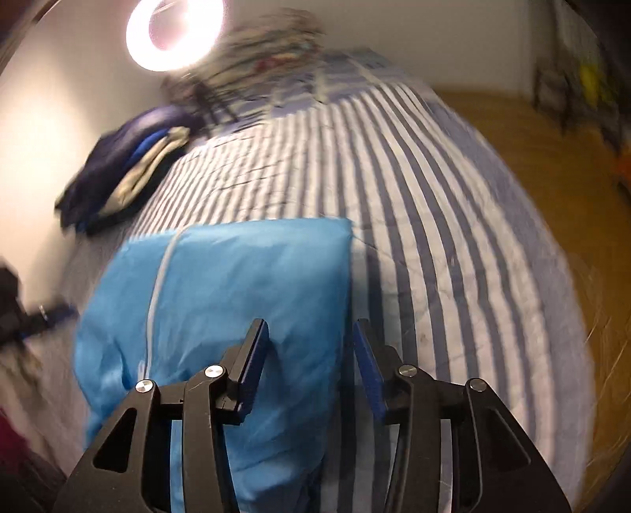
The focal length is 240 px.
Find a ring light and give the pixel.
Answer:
(173,32)

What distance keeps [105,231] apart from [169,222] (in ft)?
1.000

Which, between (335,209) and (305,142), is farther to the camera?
(305,142)

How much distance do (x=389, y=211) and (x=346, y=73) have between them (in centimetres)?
69.4

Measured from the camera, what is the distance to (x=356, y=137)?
30.9cm

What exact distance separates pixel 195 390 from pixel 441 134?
35.9 centimetres

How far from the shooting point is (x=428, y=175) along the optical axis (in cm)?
22.4

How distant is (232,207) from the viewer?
0.287m

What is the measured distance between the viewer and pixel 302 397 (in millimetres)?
109

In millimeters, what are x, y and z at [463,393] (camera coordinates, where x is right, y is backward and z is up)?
(51, -60, -43)

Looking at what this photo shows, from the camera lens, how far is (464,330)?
136 mm

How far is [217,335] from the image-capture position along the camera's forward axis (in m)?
0.138

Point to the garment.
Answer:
(245,283)

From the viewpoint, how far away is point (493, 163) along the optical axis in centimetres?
20.6

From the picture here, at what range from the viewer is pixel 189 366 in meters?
0.134

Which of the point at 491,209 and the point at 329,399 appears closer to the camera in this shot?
the point at 329,399

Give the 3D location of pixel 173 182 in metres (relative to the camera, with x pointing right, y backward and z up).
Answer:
(-0.278, -0.420, 0.165)

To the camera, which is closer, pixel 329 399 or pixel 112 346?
pixel 329 399

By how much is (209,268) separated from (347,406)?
0.133 meters
